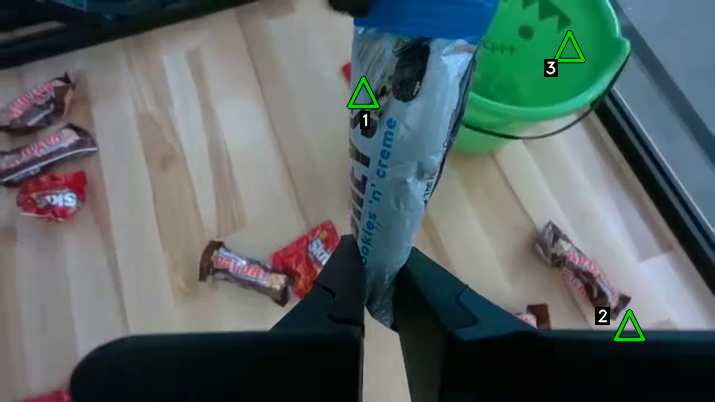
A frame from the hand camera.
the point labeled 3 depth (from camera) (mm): 325
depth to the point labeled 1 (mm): 79
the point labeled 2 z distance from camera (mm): 341
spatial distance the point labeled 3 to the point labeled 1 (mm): 332
